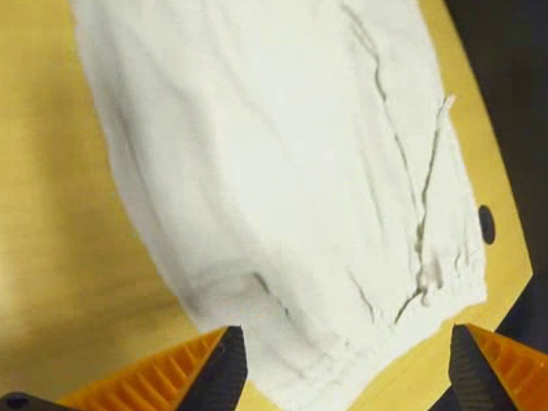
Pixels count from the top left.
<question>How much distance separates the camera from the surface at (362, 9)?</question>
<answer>It's 35.8 centimeters away.</answer>
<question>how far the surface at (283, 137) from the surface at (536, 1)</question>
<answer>My estimate is 44.4 centimeters.</answer>
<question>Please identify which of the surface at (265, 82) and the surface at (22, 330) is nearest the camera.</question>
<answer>It's the surface at (22, 330).</answer>
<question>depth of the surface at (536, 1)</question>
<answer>Approximately 40.8 centimeters.</answer>
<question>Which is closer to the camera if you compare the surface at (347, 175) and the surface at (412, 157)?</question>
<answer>The surface at (347, 175).</answer>
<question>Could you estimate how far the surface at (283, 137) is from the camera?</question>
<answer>Roughly 26.1 centimeters.</answer>
